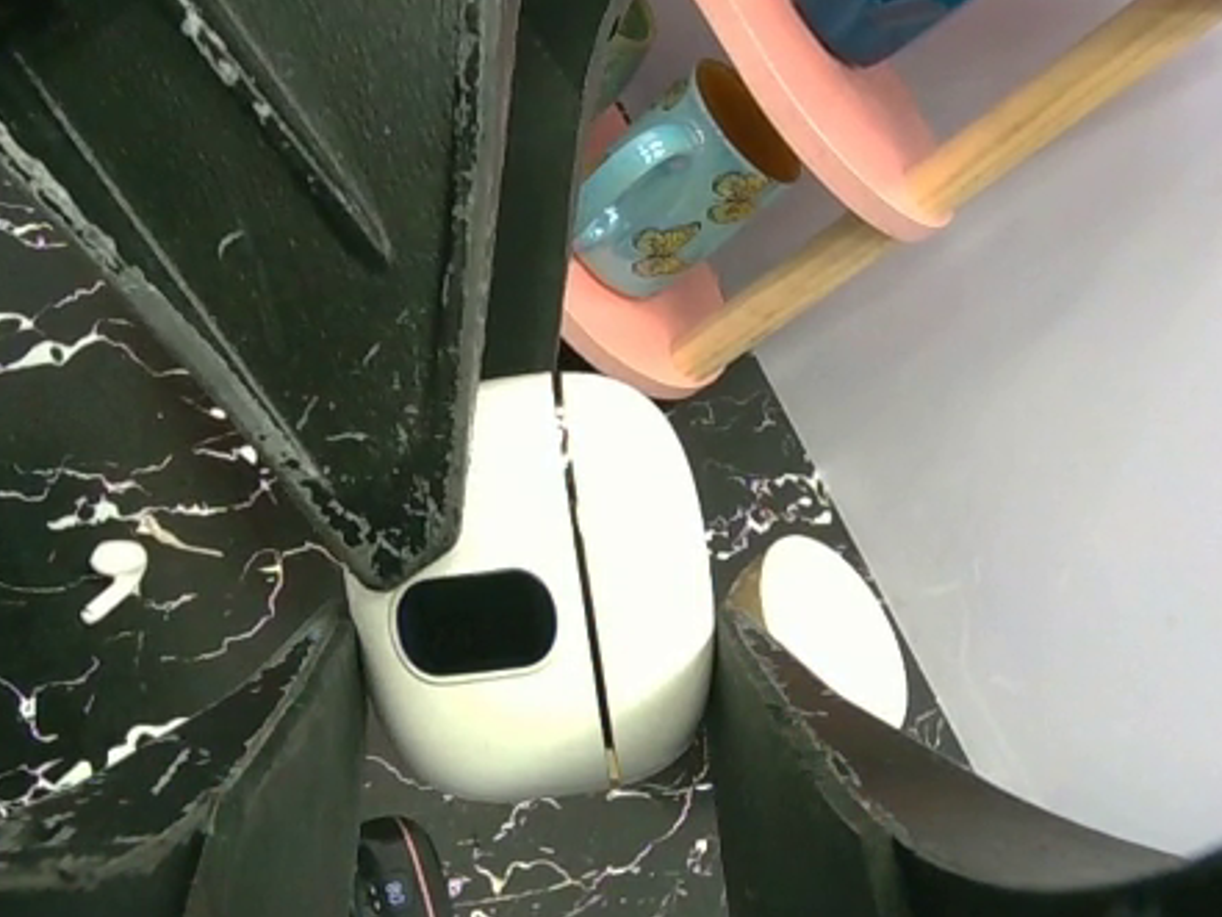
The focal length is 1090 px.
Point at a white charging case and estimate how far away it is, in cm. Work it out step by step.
Location: (641, 558)
Endpoints: (503, 377), (556, 792)
Apparent size = √((556 - 503)² + (792 - 377)²) = 418 px
Actual size ≈ 5.1 cm
Depth = focal length · actual size / apparent size = 1090 · 5.1 / 418 = 13.3 cm
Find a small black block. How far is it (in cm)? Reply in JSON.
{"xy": [397, 898], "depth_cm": 37.4}
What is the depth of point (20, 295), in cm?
41.2
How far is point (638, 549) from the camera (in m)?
0.127
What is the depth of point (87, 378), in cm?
41.5
